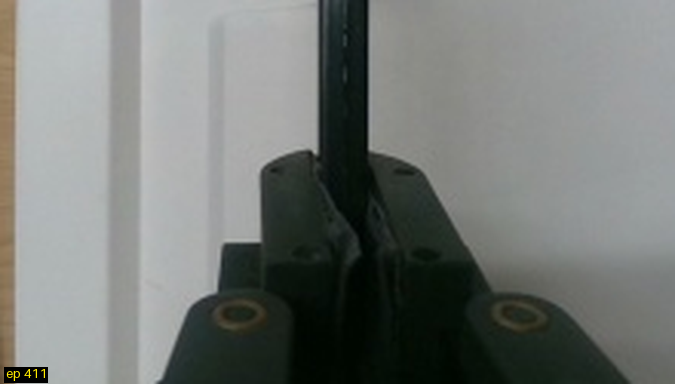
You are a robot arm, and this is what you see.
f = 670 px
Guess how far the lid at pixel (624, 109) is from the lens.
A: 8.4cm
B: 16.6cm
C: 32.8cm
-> B
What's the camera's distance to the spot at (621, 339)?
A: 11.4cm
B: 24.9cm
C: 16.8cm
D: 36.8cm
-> C
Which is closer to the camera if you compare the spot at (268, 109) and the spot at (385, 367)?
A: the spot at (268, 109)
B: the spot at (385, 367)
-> B
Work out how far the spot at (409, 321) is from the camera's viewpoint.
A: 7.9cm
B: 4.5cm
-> A
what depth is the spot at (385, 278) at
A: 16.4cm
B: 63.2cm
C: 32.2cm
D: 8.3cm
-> D
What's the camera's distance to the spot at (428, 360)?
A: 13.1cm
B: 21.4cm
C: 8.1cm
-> C
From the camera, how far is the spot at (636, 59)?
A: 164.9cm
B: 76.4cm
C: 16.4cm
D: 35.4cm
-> C
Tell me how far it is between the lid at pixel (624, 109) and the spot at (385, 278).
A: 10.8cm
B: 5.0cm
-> A
